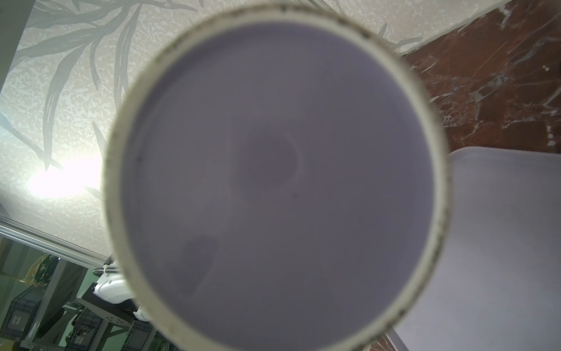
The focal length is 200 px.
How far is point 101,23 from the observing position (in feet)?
1.829

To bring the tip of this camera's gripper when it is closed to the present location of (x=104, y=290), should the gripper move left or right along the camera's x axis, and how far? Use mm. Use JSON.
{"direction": "left", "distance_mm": 287}

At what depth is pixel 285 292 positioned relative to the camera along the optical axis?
0.076 meters

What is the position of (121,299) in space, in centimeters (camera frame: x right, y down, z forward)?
(-25.4, 19.3, 33.2)

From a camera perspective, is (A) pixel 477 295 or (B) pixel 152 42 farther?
(B) pixel 152 42

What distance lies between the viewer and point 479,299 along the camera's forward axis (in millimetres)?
214

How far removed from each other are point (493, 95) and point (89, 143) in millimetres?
951

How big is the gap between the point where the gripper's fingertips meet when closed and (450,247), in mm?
288

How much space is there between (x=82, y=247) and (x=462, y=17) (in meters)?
1.216

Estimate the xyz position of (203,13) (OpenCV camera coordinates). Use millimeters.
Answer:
(-208, -462, 594)

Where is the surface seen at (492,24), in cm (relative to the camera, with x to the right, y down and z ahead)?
(39.8, -25.9, 35.8)

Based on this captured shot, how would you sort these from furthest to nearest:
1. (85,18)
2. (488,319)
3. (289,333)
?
(85,18) > (488,319) > (289,333)

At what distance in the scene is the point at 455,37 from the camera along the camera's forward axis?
425 mm

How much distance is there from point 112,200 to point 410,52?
733mm

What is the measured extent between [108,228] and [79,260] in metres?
0.835

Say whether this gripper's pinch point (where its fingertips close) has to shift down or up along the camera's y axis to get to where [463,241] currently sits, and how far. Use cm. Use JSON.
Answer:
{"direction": "down", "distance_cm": 2.5}

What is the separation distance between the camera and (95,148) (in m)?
0.613

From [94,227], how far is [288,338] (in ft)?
2.781

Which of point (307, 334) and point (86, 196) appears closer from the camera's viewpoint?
point (307, 334)

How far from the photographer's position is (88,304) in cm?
33.2

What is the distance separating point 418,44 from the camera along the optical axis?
0.545 meters

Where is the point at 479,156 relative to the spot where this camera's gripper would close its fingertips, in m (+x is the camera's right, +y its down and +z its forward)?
(0.289, -0.078, 0.181)

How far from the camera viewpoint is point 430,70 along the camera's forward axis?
445 millimetres

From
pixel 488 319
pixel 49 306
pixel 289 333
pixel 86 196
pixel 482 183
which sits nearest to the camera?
pixel 289 333

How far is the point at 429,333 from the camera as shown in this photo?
238mm

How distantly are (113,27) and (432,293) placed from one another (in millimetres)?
908

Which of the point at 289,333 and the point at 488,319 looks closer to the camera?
the point at 289,333
